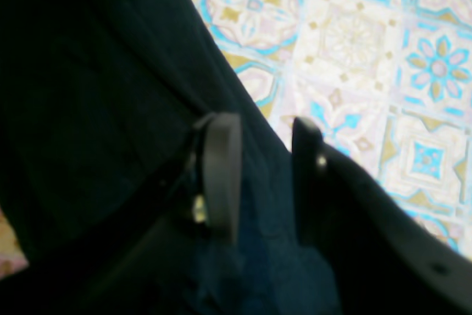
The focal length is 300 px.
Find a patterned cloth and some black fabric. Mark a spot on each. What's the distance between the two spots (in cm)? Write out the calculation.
Patterned cloth: at (437, 55), depth ≈ 27.7 cm
Black fabric: at (85, 70), depth ≈ 20.9 cm
Offset in the image plane ≈ 28.7 cm
Depth offset = 27.7 − 20.9 = 6.8 cm
Total distance = √(offset in the image plane² + depth offset²) = √(28.7² + 6.8²) = 29.5 cm
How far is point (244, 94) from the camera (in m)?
0.230
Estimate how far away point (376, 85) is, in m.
0.258
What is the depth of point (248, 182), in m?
0.210
